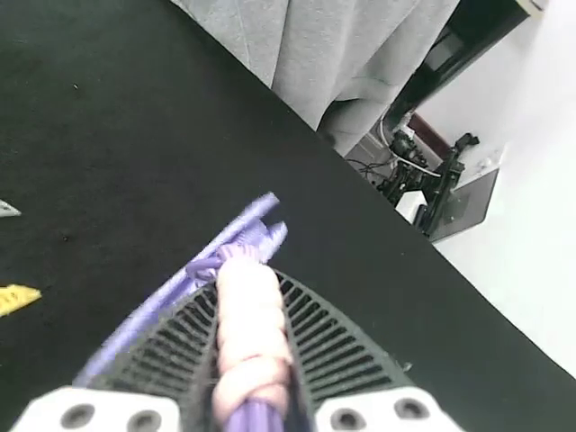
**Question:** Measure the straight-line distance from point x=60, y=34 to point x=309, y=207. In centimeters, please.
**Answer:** That's roughly 32.5 centimeters.

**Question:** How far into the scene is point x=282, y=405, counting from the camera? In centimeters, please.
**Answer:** Its depth is about 8.9 centimeters.

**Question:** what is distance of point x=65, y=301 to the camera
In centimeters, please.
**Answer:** Somewhere near 33.4 centimeters.

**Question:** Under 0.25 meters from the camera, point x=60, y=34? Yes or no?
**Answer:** no

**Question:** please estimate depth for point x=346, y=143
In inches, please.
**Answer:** It's roughly 35.1 inches from the lens.

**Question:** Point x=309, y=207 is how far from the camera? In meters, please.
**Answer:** 0.479 meters, roughly.

